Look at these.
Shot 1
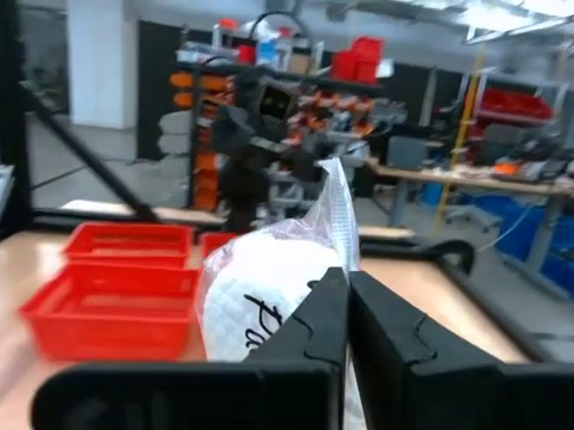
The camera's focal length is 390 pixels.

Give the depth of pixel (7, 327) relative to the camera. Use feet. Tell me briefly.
About 1.4 ft.

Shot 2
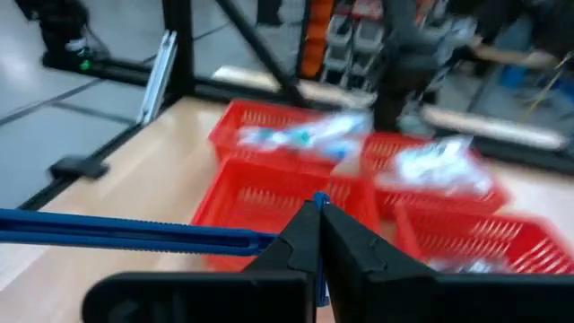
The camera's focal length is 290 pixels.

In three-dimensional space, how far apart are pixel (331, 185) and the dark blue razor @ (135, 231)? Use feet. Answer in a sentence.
It's about 0.8 ft.

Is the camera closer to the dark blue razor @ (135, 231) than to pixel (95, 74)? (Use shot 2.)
yes

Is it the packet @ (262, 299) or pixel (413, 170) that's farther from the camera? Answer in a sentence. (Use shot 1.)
It's pixel (413, 170).

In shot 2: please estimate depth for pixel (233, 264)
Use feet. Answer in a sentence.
That's 0.8 ft.

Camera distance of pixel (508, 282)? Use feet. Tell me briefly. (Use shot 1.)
Roughly 9.0 ft from the viewpoint.

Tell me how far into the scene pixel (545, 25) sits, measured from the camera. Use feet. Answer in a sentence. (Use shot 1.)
The depth is 14.0 ft.

